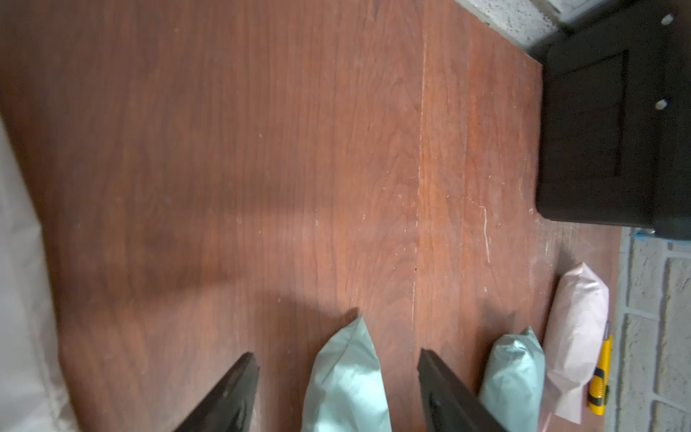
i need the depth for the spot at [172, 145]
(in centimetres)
Around 10.9 centimetres
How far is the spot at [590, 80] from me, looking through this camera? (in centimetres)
Around 23.6 centimetres
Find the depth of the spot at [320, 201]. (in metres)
Around 0.147 metres
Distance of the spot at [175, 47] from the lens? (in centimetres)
Around 10.7 centimetres
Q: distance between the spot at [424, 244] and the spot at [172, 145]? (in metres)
Around 0.173 metres
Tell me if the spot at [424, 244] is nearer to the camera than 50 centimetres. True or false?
True
